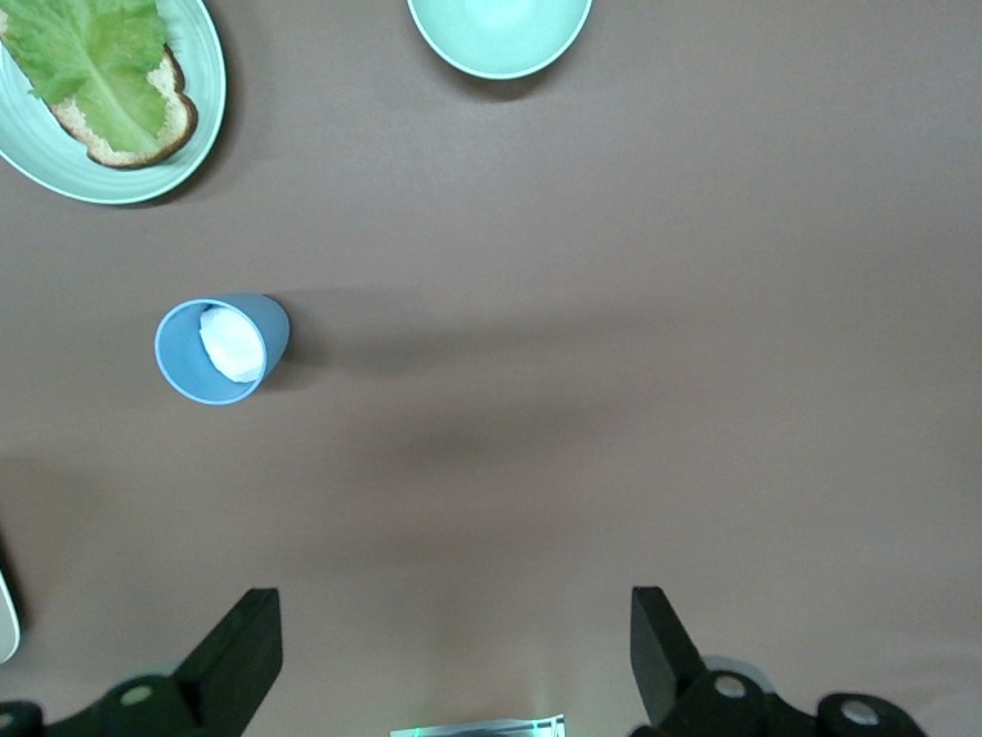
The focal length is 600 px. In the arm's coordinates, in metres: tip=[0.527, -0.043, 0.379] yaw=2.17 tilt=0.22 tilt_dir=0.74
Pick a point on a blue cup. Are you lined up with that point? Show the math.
Blue cup: pixel (186, 364)
Going straight down, the gripper lands at: (469, 315)
Error right in the image ~ -0.217 m
Error up in the image ~ -0.015 m
Image right, in the arm's axes = (cos(yaw), sin(yaw)) = (cos(2.17), sin(2.17)) = (-0.564, 0.826)
Image up, in the arm's axes = (-sin(yaw), cos(yaw)) = (-0.826, -0.564)
Move = error right * image right + error up * image up = -0.217 * (-0.564, 0.826) + (-0.015) * (-0.826, -0.564) = (0.135, -0.171) m
Target = tip + move = (0.527, -0.043) + (0.135, -0.171) = (0.662, -0.214) m
Length of the move = sqrt(0.135**2 + (-0.171)**2) = 0.218 m
Lined up (within 0.02 m)? 0.218 >= 0.02, so no
